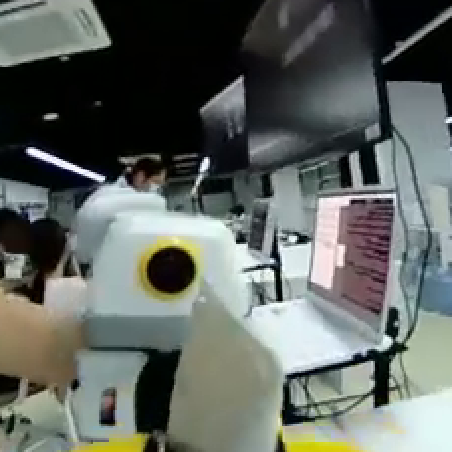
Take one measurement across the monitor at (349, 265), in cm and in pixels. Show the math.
Real span: about 22.1 cm
Endpoints: (345, 315), (357, 190)
Apparent span = sqrt((357 - 345)^2 + (315 - 190)^2) = 126 px
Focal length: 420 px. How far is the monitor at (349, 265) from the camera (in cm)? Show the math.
Depth = focal length * real span / apparent span = 420 * 22.1 / 126 = 73.7 cm
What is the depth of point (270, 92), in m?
0.786
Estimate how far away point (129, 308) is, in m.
0.180
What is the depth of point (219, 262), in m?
0.180
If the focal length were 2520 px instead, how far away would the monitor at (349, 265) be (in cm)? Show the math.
Depth = focal length * real span / apparent span = 2520 * 22.1 / 126 = 442.0 cm
